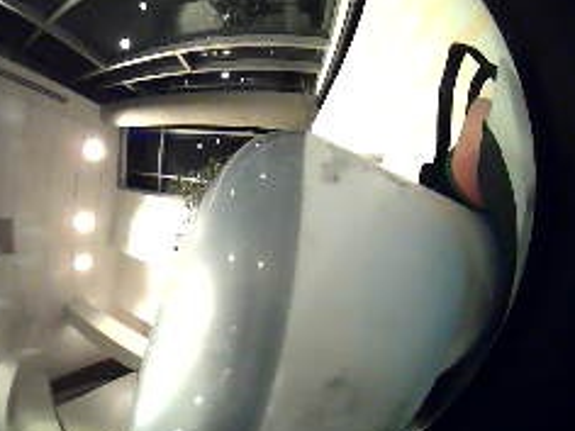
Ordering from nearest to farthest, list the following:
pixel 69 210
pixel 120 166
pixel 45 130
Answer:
pixel 45 130
pixel 69 210
pixel 120 166

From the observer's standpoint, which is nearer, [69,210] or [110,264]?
[69,210]

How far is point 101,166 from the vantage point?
91.91 inches

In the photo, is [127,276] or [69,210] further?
[127,276]

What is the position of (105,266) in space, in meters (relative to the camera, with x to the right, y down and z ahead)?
(-3.841, 1.421, 2.904)

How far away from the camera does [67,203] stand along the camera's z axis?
169.8 cm

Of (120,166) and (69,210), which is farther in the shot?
(120,166)

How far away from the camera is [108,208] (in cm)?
276.2

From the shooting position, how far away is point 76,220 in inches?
77.31

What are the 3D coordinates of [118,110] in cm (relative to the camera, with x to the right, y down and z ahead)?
(-271.2, -174.0, 193.7)

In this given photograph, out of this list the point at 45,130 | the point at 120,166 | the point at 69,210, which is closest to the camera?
the point at 45,130

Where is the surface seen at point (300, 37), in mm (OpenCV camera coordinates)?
(347, -1925, 1614)

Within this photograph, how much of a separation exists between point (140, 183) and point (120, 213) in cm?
82.0

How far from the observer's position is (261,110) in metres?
2.40

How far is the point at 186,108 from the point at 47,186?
8.720ft

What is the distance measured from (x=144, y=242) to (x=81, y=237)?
1.33 m

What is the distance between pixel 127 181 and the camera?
124.95 inches

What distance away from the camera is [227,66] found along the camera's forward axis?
1.95 m

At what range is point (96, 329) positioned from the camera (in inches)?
76.02

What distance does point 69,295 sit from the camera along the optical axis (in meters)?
1.89

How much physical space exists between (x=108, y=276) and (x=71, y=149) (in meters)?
3.05

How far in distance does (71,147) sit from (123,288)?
3.42 metres

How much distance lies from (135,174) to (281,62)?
3.78 metres
